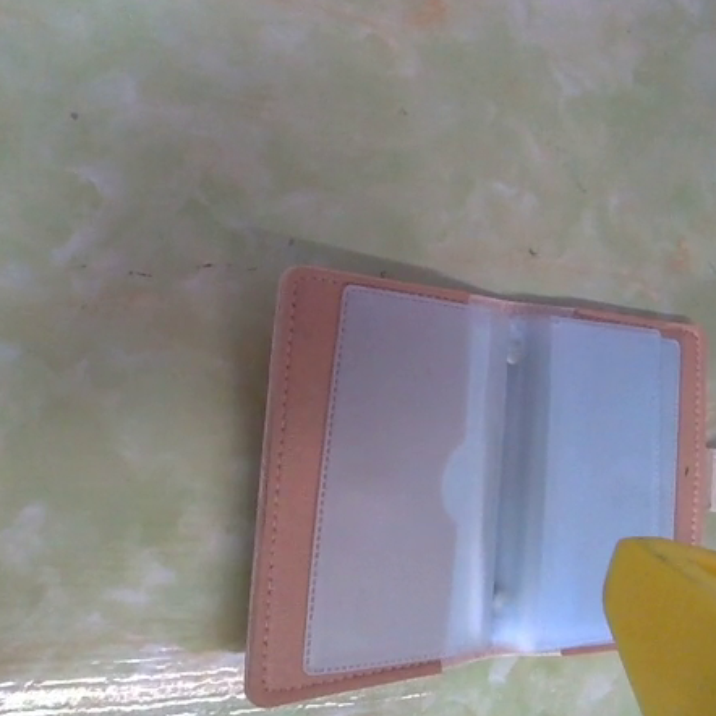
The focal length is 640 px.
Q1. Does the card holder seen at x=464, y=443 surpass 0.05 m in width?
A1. Yes.

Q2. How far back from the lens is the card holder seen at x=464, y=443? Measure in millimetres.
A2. 179 mm.

